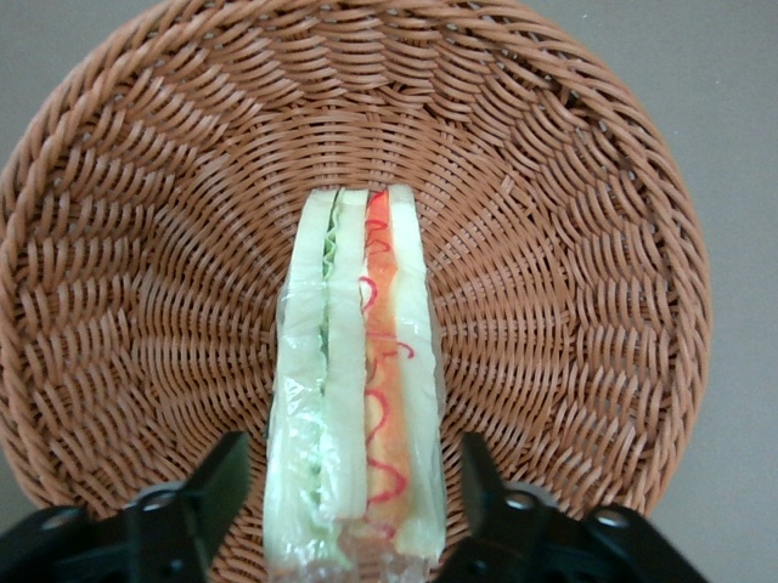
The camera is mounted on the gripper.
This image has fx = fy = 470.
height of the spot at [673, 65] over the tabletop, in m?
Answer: 0.000
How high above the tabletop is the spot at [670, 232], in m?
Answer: 0.053
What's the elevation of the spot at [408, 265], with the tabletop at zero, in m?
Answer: 0.063
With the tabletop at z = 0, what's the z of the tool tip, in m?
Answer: 0.084
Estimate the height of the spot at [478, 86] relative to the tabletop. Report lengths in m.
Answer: 0.030
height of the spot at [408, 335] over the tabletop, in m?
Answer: 0.084
